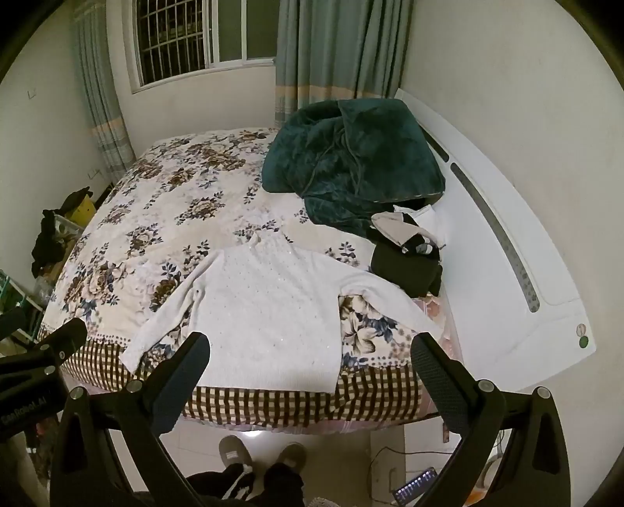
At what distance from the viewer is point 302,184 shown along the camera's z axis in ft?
3.339

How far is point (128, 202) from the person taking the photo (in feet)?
3.181

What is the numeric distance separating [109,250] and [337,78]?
70.50 inches

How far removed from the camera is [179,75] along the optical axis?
125.9 cm

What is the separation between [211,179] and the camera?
1.072 metres

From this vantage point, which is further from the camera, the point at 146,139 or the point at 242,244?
the point at 146,139

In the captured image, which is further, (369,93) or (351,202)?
(369,93)

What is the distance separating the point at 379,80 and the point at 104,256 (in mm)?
1974

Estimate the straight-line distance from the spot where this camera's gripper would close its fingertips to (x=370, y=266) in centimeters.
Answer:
70.1

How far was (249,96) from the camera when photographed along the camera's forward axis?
147.9cm

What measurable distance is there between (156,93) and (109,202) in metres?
1.126

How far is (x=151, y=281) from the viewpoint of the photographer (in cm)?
69.4

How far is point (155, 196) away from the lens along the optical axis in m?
0.998

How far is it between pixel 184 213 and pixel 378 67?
1602mm

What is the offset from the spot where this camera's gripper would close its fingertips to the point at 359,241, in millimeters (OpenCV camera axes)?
(179, -117, 738)

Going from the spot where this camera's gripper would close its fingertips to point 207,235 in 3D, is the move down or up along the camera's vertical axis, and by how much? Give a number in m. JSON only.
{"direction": "up", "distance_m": 0.140}

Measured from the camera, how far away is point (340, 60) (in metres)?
1.271

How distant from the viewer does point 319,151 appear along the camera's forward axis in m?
1.048

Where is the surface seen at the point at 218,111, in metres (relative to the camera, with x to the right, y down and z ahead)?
(-0.728, -1.207, 1.545)

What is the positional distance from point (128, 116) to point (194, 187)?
1.473 metres

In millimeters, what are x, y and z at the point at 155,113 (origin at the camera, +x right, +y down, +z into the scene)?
(-1324, -1282, 1441)

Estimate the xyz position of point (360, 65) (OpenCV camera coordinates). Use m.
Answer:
(0.362, -1.419, 1.267)

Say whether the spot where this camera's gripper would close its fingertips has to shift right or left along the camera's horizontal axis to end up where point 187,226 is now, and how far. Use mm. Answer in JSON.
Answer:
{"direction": "left", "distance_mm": 489}

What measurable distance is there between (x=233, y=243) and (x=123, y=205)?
75.7cm
